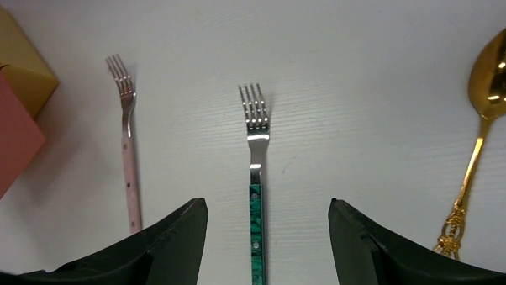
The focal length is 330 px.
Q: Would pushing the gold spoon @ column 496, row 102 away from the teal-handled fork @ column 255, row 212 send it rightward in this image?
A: yes
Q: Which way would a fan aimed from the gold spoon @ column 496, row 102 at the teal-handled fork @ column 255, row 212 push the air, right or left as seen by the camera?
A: left
